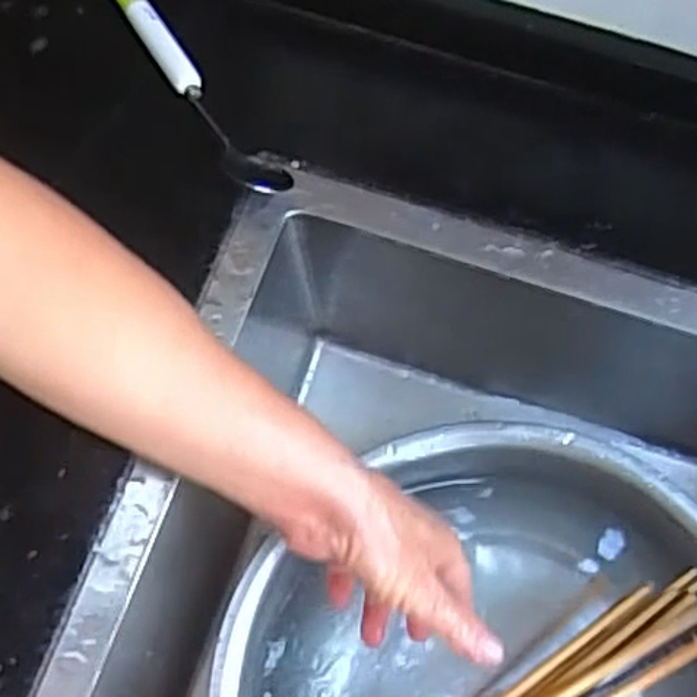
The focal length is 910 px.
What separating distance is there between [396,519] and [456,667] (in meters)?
0.189

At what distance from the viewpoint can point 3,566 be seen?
45.5 centimetres

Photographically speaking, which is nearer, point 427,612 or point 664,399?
point 427,612

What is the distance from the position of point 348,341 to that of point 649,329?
0.819 feet

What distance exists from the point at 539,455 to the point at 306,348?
207 millimetres

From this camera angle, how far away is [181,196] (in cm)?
50.7

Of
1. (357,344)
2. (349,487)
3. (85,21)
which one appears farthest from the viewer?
(357,344)

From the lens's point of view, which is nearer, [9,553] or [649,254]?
[9,553]

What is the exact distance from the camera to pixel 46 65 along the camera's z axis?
0.549m

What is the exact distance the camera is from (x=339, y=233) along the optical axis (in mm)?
522

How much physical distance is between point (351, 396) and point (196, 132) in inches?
10.40

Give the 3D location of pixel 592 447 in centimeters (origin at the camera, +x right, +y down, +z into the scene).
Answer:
(15.3, 6.2, 56.1)

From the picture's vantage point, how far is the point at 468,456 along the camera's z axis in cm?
58.5

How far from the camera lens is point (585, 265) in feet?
1.612

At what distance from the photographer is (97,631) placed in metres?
0.442

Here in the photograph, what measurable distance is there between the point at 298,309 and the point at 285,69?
0.160 meters

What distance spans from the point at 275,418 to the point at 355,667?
0.734 feet

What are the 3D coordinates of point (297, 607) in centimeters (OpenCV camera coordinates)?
(-3.1, 16.0, 56.2)

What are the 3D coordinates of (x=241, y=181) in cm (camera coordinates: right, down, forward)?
(-5.6, -8.8, 49.4)

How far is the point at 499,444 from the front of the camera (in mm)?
577

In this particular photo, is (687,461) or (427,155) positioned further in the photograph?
(687,461)

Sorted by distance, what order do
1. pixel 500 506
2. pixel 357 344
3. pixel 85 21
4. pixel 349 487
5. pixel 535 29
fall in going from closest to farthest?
1. pixel 349 487
2. pixel 535 29
3. pixel 85 21
4. pixel 500 506
5. pixel 357 344

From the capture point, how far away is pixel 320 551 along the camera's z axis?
0.441m
